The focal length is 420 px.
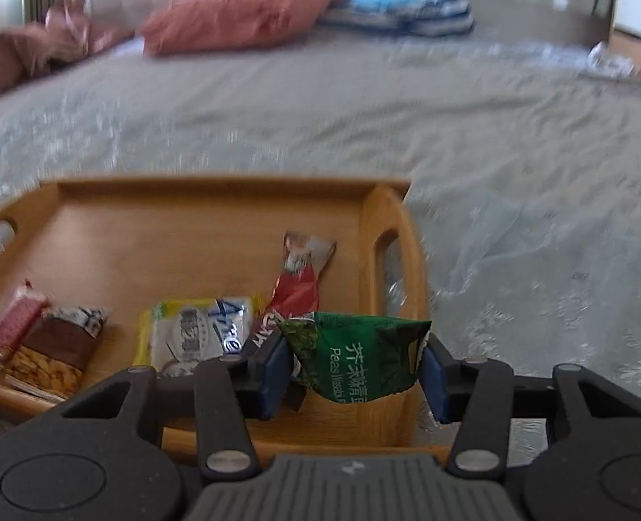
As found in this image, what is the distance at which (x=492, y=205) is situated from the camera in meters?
0.35

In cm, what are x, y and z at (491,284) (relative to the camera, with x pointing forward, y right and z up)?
(27.1, 11.5, -1.7)

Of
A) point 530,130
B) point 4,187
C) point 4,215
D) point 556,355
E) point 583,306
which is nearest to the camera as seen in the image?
point 556,355

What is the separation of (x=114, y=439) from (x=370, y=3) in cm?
129.2

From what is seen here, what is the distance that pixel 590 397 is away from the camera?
2.88 inches

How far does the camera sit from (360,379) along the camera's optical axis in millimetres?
129

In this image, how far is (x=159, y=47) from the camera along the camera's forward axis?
3.162 ft

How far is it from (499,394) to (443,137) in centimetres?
46.7

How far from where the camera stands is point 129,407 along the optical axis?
72mm

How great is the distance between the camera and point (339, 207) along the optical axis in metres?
0.35

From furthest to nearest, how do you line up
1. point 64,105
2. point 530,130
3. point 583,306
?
1. point 64,105
2. point 530,130
3. point 583,306

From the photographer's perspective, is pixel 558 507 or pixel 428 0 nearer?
pixel 558 507

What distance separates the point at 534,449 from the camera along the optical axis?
16.5cm

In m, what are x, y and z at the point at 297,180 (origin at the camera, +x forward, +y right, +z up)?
(0.360, -0.020, 0.068)

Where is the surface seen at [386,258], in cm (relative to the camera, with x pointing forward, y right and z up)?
(29.1, 4.6, 0.1)

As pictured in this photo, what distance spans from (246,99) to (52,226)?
39.3 cm

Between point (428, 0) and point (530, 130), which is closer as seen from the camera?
point (530, 130)

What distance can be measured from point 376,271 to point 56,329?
0.685 ft

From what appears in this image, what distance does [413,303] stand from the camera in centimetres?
22.2

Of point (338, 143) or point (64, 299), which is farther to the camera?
point (338, 143)

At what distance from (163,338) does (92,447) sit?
169 millimetres

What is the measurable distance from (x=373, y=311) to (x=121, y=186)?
274 mm

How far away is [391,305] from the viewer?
0.26 metres
